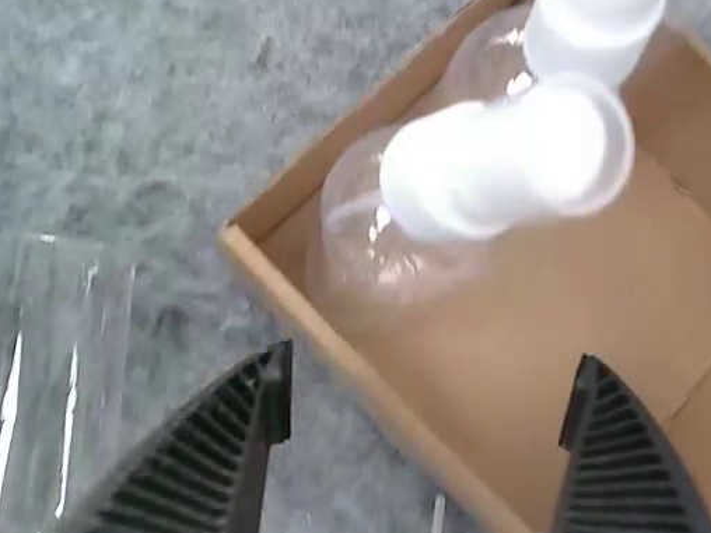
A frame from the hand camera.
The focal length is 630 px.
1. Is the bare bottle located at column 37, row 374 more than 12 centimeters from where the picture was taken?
Yes.
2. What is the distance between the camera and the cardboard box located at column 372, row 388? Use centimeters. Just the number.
17.0
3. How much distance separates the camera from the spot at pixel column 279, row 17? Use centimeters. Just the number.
25.5
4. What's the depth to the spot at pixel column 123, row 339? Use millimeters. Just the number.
216
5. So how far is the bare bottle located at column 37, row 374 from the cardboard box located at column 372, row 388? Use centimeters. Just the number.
11.5
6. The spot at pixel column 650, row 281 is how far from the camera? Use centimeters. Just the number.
24.9
